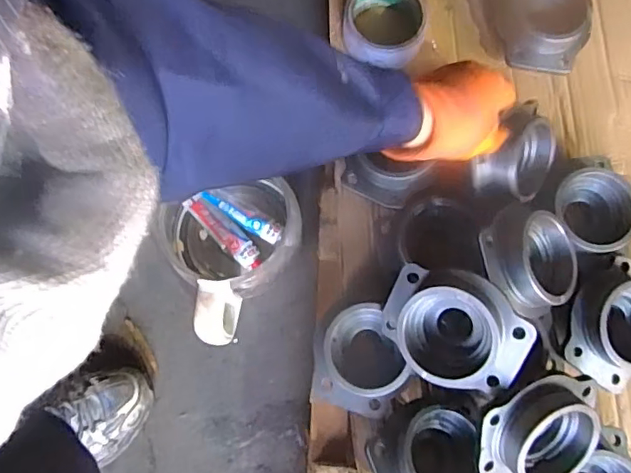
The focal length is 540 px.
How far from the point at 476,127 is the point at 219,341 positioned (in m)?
0.361

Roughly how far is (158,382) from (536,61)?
59.4 centimetres

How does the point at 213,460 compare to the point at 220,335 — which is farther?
the point at 213,460

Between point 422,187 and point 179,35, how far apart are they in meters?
0.355

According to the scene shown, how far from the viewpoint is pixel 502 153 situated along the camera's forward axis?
52.9cm

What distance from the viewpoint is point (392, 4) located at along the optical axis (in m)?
0.623

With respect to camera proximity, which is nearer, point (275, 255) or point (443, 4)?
point (275, 255)

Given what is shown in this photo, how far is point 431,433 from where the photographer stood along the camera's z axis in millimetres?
533

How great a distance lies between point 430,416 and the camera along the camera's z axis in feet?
1.703

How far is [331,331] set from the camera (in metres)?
0.528

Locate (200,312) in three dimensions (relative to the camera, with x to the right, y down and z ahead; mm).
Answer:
(-117, 77, 552)

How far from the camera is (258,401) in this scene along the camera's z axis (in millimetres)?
686

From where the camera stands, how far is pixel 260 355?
698mm

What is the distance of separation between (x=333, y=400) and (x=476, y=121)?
0.316m

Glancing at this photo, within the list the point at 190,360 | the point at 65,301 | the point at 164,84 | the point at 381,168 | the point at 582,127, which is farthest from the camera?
the point at 190,360

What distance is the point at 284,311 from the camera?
70.1 centimetres

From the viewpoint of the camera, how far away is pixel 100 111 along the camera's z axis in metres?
0.124

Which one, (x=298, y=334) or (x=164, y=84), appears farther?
(x=298, y=334)

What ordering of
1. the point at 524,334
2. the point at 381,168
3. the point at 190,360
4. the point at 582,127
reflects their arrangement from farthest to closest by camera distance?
the point at 190,360 → the point at 582,127 → the point at 381,168 → the point at 524,334

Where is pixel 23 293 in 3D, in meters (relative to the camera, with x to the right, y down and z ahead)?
(-0.066, 0.013, 0.123)

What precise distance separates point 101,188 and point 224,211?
0.525 m

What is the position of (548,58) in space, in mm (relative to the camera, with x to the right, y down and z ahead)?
(262, -201, 600)
